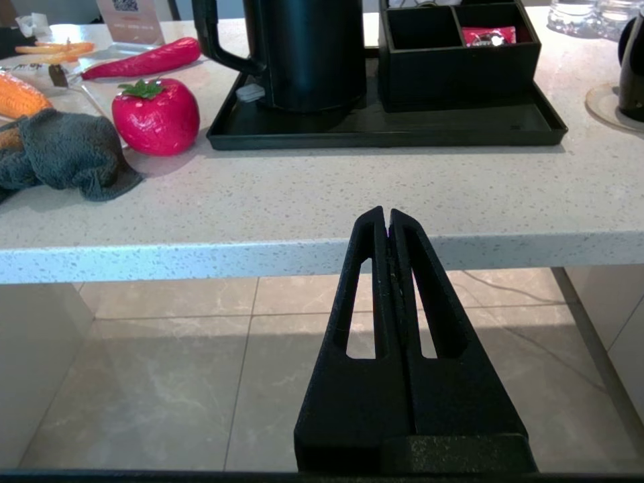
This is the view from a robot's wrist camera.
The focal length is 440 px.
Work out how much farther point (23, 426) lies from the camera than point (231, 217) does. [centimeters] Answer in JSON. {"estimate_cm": 84.9}
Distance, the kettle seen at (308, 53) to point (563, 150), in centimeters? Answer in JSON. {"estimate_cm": 28.1}
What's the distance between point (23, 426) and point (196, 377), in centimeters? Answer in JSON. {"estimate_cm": 45.5}
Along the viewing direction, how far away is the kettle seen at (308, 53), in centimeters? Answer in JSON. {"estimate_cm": 47.0}
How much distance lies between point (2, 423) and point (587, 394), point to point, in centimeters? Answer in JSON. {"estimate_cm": 154.9}
